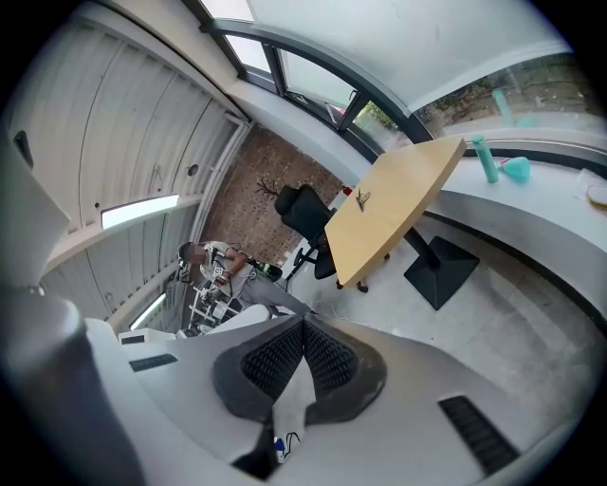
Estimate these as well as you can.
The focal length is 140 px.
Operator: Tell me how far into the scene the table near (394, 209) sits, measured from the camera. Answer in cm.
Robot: approximately 41.0 centimeters
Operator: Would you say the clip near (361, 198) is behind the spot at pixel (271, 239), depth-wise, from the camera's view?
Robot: no
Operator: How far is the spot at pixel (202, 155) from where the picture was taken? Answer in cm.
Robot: approximately 208.5 centimeters
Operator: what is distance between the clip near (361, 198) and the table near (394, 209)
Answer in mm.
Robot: approximately 260 millimeters
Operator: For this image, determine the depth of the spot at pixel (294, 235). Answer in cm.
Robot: approximately 319.7 centimeters
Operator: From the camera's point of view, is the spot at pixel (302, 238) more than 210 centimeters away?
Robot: yes
